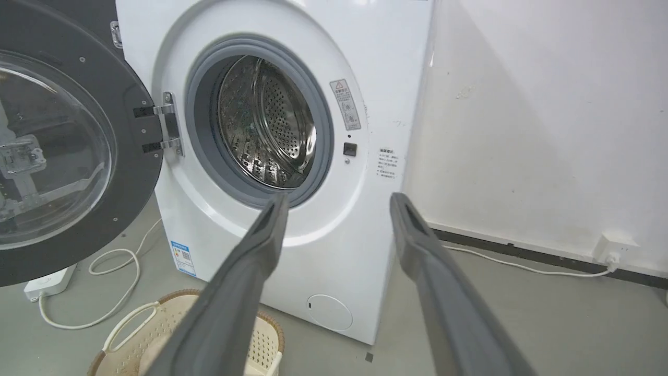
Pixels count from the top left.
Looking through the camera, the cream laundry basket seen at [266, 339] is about 51.9 cm away.
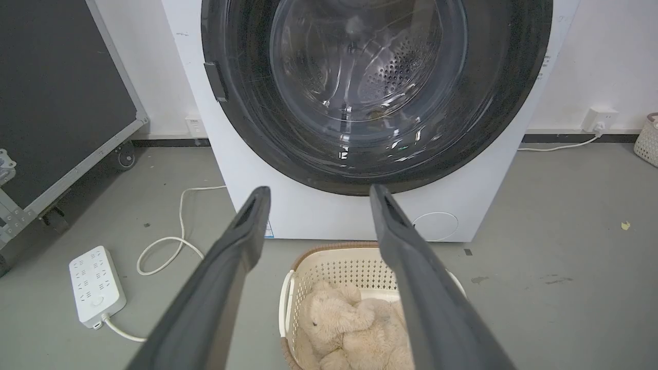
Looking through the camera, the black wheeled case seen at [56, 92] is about 73.3 cm away.
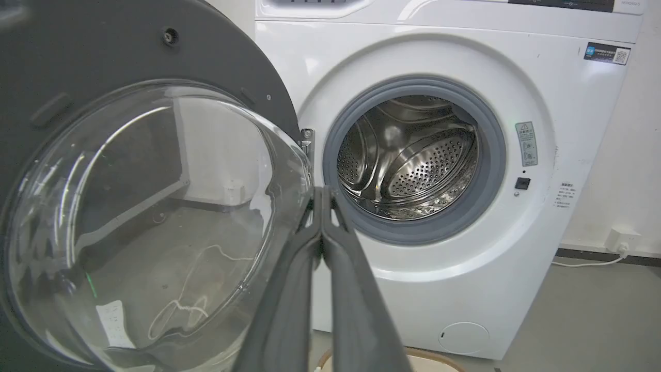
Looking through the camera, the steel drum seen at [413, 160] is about 84.6 cm away.
